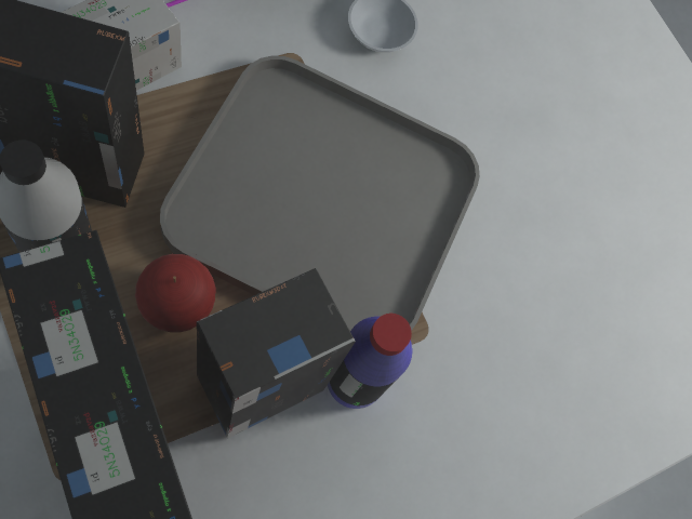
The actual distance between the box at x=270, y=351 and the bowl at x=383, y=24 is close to 471 mm.
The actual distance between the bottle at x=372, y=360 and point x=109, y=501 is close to 262 mm.
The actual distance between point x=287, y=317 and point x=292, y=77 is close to 360 mm.
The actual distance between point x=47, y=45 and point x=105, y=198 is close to 198 mm.
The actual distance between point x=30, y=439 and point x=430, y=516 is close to 356 mm.
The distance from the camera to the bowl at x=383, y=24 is 934 mm.
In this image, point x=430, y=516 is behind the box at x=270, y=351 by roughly 152 mm.
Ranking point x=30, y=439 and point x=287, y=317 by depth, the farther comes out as point x=30, y=439.
